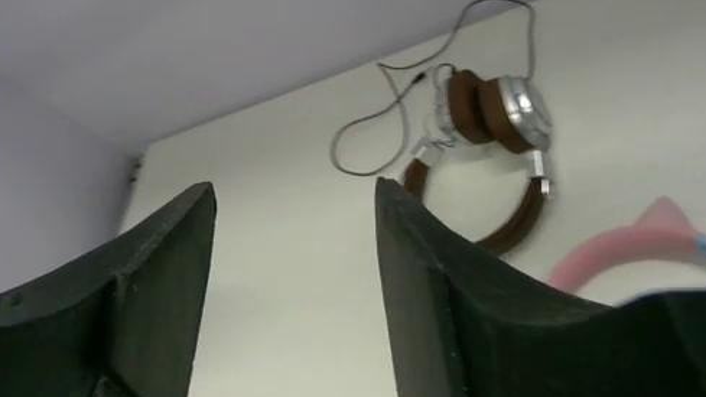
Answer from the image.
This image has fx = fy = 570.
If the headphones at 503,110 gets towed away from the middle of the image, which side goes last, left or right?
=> Left.
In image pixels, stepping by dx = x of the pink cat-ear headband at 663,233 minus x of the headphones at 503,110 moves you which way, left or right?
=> Right.
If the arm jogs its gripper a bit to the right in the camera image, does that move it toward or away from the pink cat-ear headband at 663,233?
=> Toward.
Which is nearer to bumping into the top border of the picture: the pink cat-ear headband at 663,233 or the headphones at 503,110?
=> The headphones.
